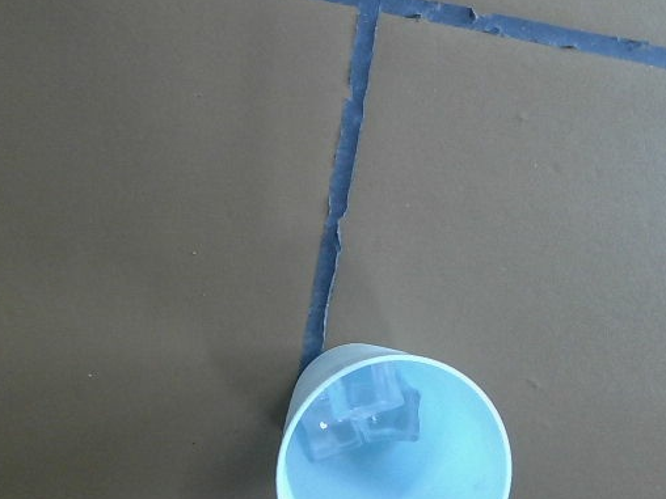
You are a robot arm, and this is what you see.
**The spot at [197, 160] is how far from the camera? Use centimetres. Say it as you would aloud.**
Twenty-seven centimetres

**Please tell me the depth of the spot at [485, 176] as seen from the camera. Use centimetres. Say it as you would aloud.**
Twenty-nine centimetres

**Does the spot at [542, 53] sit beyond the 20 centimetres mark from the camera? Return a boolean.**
True

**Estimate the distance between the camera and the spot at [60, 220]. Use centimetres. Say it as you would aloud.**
Twenty-six centimetres

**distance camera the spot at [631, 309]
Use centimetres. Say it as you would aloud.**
Thirty centimetres

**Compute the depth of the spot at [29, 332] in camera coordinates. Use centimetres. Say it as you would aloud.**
Twenty-six centimetres

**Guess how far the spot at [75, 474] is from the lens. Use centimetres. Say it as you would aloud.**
Twenty-six centimetres

